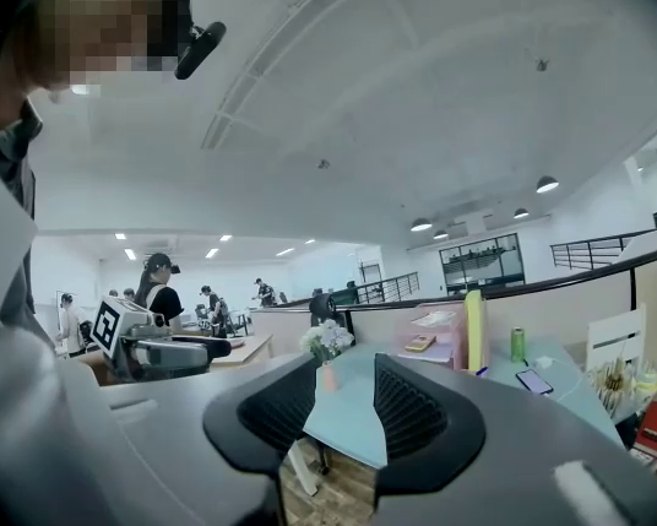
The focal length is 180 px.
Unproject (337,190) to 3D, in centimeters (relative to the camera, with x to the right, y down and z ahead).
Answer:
(19.6, -165.6, 404.9)

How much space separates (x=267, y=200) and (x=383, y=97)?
2.412 meters

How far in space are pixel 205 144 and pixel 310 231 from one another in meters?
2.281

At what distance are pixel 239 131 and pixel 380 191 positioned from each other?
3.464 meters

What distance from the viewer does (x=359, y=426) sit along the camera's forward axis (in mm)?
476

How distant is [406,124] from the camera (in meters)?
2.510

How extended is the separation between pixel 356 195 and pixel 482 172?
339.9cm

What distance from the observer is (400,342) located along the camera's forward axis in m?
0.667

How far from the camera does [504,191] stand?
4.109m

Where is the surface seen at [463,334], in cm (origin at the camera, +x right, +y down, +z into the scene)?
(50.8, 27.2, 56.6)

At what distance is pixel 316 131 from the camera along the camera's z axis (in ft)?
8.457

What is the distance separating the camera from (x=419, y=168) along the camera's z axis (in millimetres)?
3616

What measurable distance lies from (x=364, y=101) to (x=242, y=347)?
11.289 ft

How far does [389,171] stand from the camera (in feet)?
12.086

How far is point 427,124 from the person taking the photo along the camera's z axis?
2.473 meters

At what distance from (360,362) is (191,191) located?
9.466 ft

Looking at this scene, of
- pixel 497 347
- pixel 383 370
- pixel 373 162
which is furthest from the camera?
pixel 373 162

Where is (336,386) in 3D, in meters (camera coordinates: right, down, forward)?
(0.028, 0.548, 0.725)

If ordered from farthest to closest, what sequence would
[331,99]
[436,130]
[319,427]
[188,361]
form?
[436,130] > [331,99] > [319,427] > [188,361]

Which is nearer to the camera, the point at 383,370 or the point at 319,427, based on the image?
the point at 383,370

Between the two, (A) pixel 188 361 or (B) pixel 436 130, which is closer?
(A) pixel 188 361

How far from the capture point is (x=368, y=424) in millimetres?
473

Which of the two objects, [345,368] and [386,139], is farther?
[386,139]
